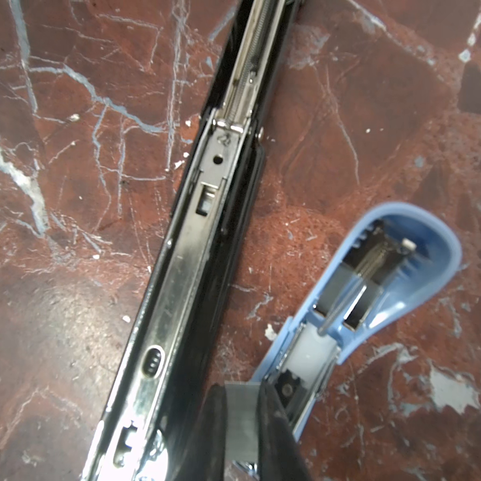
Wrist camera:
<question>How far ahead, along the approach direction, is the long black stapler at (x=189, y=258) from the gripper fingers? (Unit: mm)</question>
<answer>24 millimeters</answer>
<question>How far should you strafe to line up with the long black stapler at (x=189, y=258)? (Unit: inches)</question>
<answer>left: 0.7 inches</answer>
